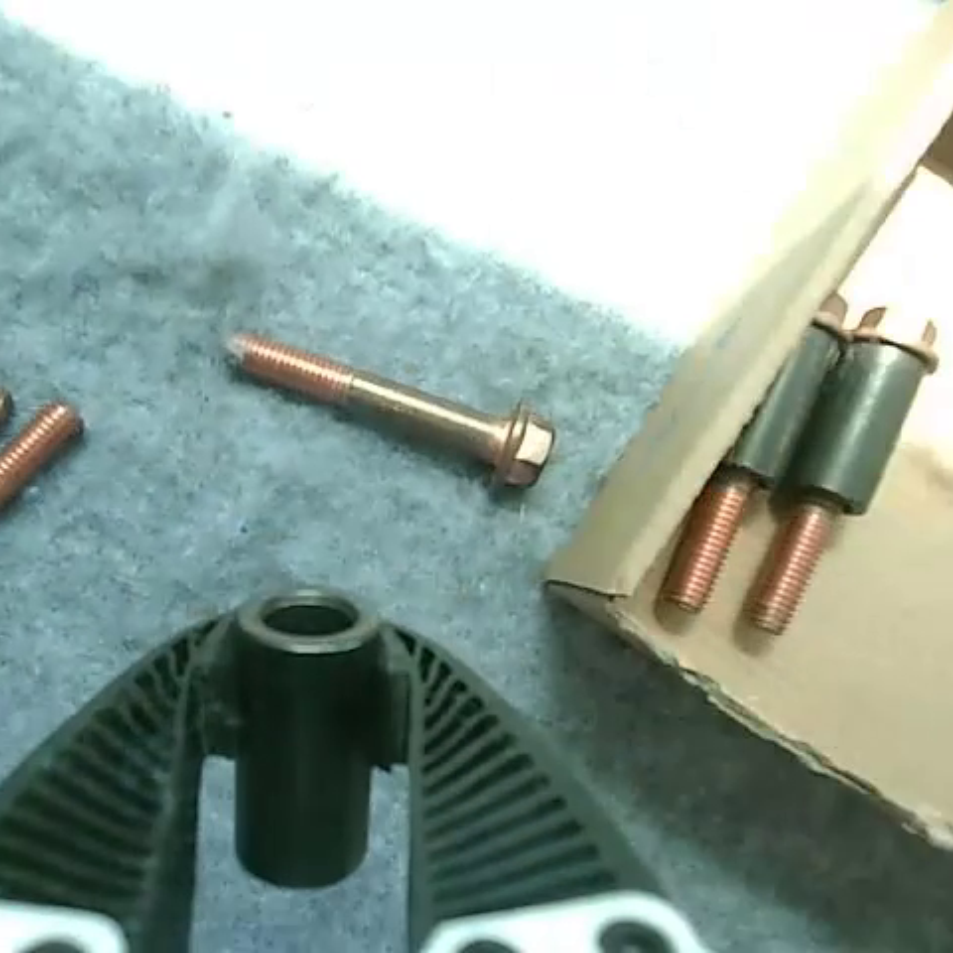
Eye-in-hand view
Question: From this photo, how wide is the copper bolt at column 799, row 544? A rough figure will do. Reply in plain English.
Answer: 10mm wide.

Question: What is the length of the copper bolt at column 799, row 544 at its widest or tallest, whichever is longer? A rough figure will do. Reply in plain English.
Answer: I make the copper bolt at column 799, row 544 about 30mm.

